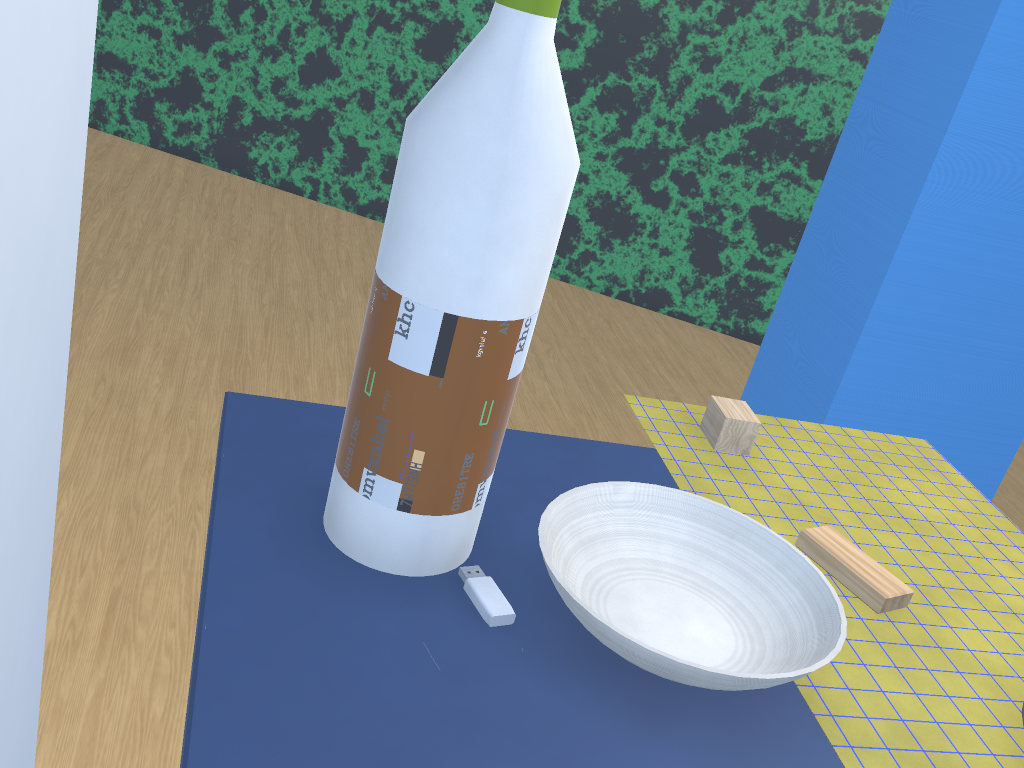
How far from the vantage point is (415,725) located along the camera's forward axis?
1.548ft

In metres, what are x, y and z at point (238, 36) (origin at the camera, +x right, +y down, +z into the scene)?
(-0.931, -1.182, 3.560)

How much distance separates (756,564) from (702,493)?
4.83 inches

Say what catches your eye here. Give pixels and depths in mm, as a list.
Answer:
- bowl (689, 586): 623 mm
- bottle (455, 298): 503 mm

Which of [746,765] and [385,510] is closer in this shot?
[746,765]

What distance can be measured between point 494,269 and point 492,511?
8.04 inches

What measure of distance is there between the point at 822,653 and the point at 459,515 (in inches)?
7.99

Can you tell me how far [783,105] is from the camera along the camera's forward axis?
321.3 centimetres

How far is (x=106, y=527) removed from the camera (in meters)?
1.77

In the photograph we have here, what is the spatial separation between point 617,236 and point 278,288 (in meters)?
1.18

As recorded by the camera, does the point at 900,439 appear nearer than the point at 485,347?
No

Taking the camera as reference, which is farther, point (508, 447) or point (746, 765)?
point (508, 447)

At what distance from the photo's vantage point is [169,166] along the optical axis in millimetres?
3640

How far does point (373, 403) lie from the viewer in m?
0.54

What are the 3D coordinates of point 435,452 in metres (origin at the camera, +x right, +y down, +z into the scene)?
(-0.039, 0.035, 0.539)

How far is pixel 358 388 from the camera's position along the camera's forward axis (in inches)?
21.59

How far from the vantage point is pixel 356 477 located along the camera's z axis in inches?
21.93

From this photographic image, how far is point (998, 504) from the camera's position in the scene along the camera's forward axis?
9.188ft
